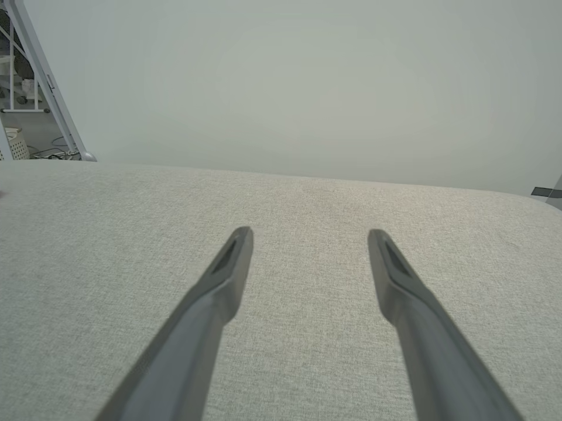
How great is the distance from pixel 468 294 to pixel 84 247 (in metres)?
0.406

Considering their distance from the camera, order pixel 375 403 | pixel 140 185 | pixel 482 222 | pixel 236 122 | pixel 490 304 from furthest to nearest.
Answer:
pixel 236 122, pixel 140 185, pixel 482 222, pixel 490 304, pixel 375 403

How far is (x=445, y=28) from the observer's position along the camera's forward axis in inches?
18.00

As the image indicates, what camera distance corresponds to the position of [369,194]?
424 mm

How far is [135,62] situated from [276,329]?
26.87 inches

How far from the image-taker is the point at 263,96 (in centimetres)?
61.5

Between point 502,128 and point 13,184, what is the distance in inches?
34.04

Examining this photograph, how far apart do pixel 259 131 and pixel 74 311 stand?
0.506 meters

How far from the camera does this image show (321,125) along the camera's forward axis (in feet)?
2.018

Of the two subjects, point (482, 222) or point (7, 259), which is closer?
point (7, 259)

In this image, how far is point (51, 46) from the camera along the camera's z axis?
0.687 m

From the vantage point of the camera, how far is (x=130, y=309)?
0.261m

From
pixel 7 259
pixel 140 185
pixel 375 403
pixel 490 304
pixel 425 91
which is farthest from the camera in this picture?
pixel 425 91

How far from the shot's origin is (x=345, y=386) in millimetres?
203

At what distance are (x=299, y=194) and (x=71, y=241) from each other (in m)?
0.287

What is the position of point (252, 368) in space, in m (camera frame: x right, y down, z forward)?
(-0.021, 0.120, 0.217)

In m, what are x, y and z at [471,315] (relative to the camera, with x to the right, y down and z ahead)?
(0.172, 0.095, 0.245)

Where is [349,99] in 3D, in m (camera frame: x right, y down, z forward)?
(0.138, -0.225, 0.568)

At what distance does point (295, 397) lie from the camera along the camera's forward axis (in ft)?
0.655

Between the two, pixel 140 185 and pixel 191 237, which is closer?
pixel 191 237

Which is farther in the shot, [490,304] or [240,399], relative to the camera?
[490,304]

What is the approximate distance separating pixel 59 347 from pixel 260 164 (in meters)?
0.546

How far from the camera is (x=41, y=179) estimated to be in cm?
47.6
